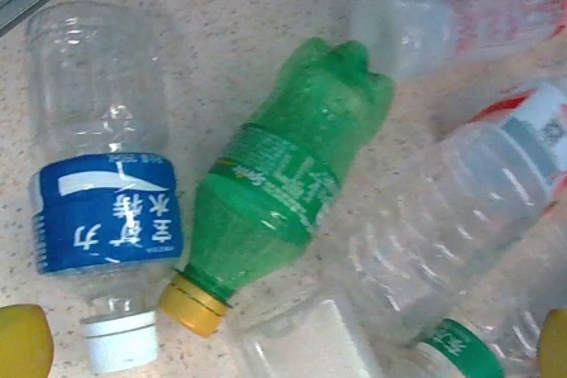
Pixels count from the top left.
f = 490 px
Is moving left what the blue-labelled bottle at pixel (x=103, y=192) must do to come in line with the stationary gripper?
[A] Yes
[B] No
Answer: B
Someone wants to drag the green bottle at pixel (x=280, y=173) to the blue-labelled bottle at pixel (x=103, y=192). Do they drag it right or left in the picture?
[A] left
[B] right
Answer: A
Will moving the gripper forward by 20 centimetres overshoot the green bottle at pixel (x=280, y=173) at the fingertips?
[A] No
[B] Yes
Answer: B
